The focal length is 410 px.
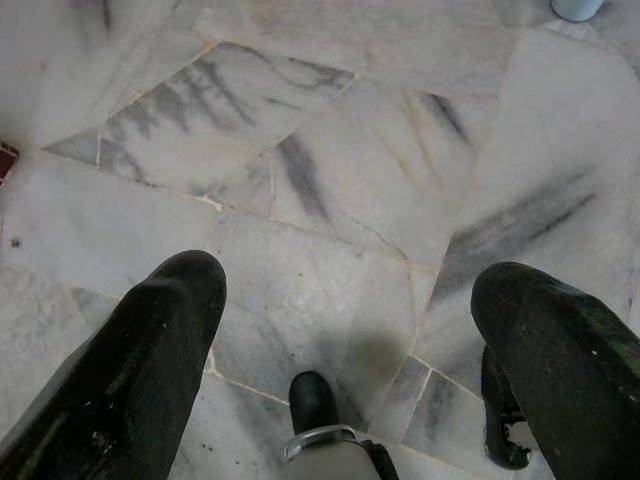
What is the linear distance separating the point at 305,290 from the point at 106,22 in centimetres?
63.2

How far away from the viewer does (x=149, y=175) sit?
0.700 m

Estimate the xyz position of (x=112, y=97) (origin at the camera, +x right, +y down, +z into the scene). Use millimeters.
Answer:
(-380, -257, 731)

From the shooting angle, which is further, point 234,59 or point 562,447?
point 234,59

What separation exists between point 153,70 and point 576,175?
777 mm

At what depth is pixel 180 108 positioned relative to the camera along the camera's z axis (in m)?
0.724

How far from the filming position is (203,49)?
74.7 centimetres

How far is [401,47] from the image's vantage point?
741mm

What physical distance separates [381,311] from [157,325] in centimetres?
62.1

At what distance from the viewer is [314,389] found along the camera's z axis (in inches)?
24.39

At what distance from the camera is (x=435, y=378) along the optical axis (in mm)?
648

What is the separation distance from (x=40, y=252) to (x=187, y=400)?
0.748 meters

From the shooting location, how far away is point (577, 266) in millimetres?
680

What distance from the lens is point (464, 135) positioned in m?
0.713

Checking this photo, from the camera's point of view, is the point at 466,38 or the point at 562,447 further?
the point at 466,38

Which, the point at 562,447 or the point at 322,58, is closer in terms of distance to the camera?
the point at 562,447

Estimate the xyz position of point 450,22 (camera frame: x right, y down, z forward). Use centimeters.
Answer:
(23.5, -40.2, 74.9)

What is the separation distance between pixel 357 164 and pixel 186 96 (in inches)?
13.00

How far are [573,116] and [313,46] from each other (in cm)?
48.3

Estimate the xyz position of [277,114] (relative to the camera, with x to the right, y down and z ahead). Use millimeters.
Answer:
(-81, -221, 719)

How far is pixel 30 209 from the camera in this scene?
27.20 inches
